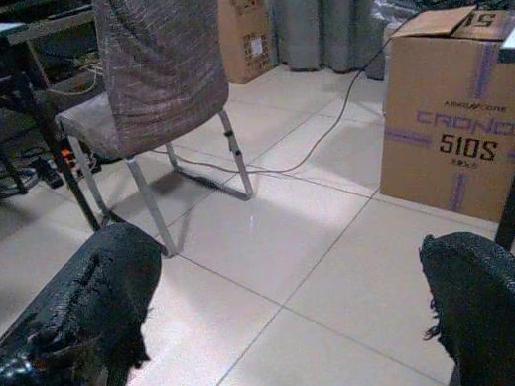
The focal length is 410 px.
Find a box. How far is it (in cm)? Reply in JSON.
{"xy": [459, 112], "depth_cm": 106.6}
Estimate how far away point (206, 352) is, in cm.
98.8
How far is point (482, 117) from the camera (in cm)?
103.6
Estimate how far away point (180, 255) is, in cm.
129.0
